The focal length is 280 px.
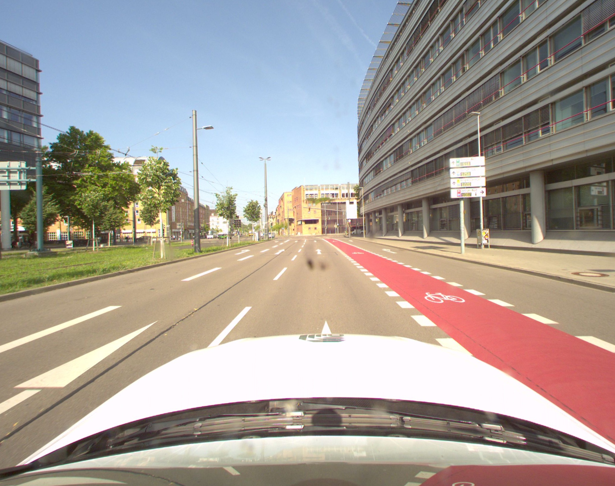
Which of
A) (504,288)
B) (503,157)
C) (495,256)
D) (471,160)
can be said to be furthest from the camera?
(503,157)

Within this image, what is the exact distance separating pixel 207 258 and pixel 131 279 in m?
6.91

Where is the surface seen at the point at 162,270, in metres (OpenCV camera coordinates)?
(-5.76, 1.06, 11.33)

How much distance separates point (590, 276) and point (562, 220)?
8.67m

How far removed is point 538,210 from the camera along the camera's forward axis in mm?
14228

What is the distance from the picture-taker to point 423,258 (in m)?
14.6

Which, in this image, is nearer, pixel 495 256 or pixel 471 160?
pixel 495 256

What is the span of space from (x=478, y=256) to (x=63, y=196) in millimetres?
57984

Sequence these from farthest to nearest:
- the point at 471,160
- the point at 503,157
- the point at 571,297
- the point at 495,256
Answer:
the point at 503,157 > the point at 471,160 > the point at 495,256 > the point at 571,297

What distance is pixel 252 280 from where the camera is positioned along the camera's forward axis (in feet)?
28.7

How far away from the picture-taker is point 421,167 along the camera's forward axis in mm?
25867

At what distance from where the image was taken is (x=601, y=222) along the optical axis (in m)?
12.0

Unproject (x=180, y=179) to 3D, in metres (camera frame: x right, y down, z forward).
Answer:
(-7.01, -3.50, 15.50)

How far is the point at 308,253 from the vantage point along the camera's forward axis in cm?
1908

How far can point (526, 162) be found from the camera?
14.2m

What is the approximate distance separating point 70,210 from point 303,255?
1862 inches

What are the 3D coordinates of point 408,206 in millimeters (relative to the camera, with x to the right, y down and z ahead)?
(11905, -4284, 31618)

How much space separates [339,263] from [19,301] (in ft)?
33.7

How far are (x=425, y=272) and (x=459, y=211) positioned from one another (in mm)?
15223

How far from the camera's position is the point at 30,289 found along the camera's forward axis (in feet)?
23.9

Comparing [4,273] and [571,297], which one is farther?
[4,273]

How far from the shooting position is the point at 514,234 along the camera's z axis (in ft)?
53.5

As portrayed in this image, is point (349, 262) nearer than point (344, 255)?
Yes
